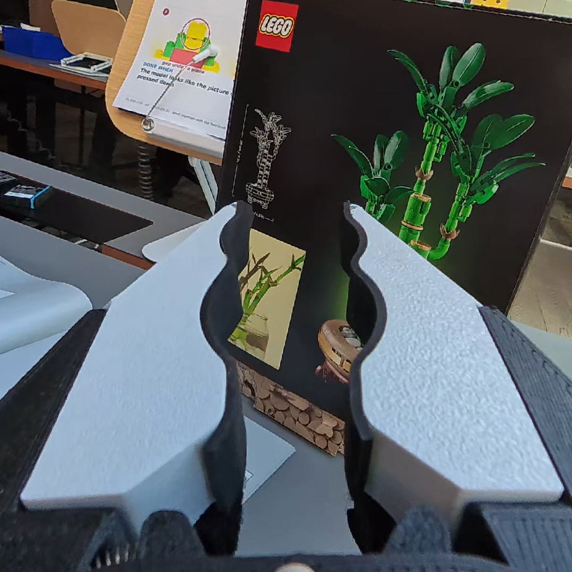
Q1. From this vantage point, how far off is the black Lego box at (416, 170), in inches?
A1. 9.8 inches

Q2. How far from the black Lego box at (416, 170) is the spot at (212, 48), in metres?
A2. 0.286 metres

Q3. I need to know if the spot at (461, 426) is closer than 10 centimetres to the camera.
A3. yes

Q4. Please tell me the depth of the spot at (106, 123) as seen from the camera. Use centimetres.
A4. 252.9 centimetres

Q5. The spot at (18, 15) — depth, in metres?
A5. 3.080 metres

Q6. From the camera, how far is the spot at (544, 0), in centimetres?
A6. 330.1 centimetres

